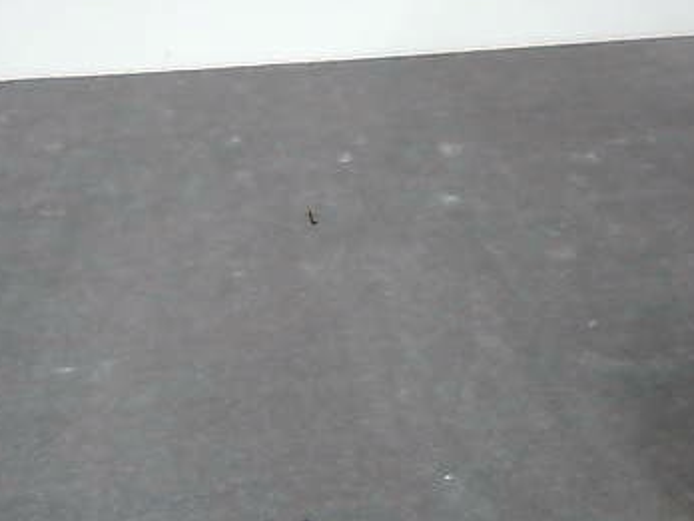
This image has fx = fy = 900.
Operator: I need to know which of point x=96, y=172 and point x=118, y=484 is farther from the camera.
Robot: Point x=96, y=172
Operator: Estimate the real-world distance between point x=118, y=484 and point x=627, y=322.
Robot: 0.220m
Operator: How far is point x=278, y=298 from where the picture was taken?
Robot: 0.406m
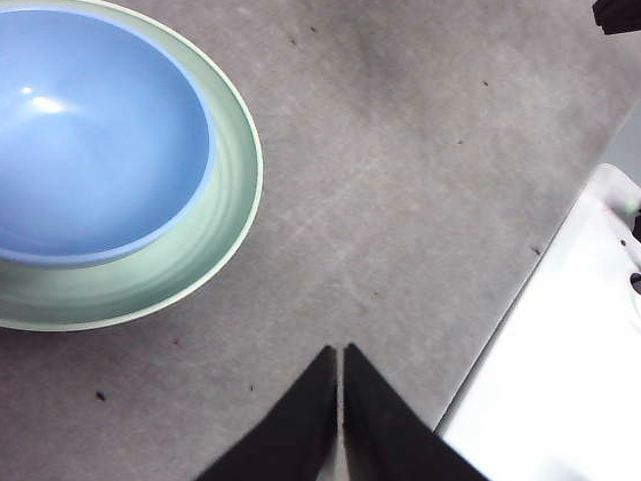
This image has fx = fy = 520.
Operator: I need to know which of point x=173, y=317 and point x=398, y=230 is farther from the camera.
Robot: Point x=398, y=230
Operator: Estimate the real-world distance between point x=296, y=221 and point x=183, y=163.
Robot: 0.085m
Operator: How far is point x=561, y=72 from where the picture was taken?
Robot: 0.514m
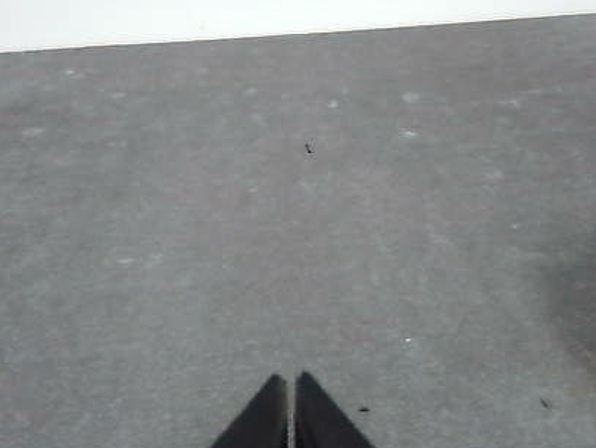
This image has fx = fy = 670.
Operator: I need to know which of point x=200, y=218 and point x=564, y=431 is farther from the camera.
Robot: Point x=200, y=218
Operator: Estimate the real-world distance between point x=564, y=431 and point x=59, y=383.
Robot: 0.208m
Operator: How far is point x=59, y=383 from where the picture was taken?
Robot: 0.287m
